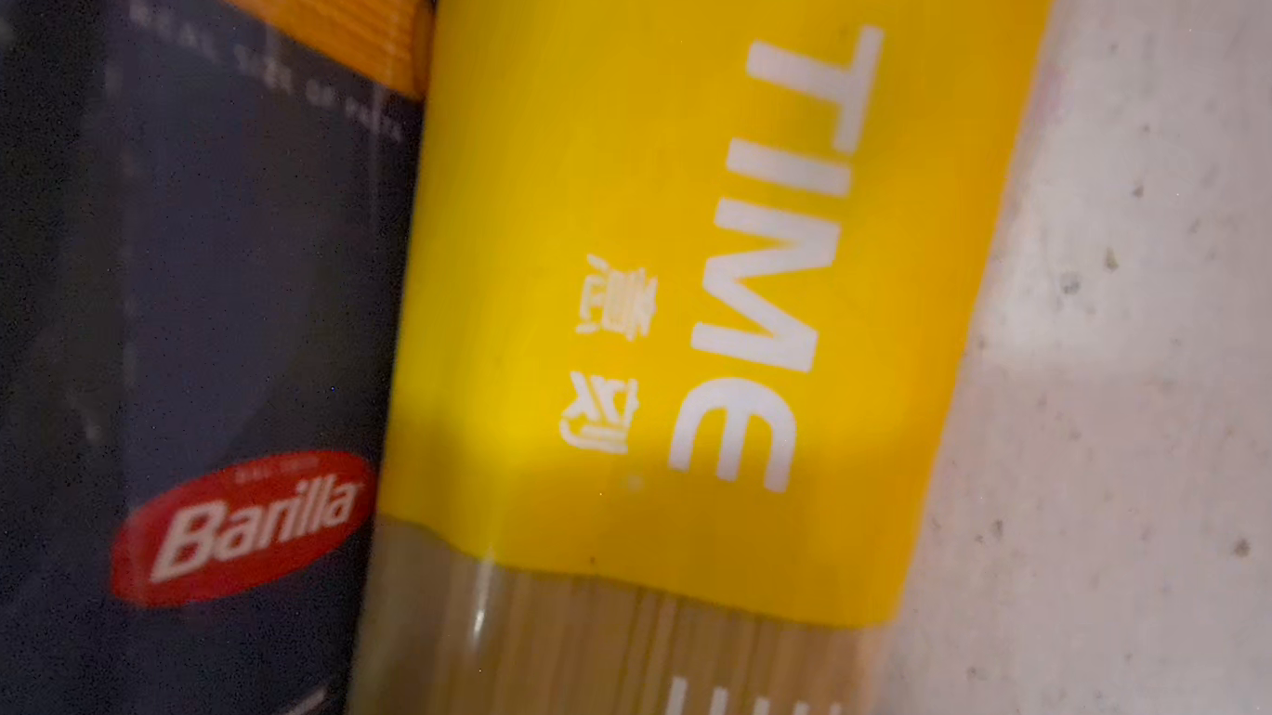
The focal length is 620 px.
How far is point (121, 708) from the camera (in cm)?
6.4
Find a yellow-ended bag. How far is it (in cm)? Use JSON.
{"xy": [665, 267], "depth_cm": 7.9}
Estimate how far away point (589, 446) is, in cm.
8.1
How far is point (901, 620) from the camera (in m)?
0.104
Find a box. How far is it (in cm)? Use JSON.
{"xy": [182, 365], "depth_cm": 6.4}
